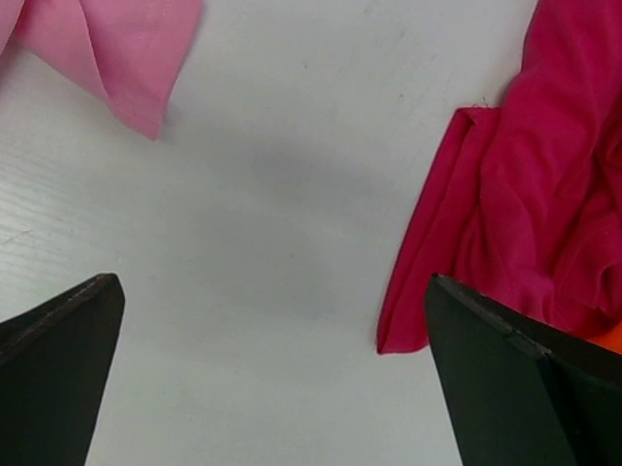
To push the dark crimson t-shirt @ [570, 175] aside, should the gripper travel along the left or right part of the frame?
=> right
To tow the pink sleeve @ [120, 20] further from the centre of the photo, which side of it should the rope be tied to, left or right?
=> left
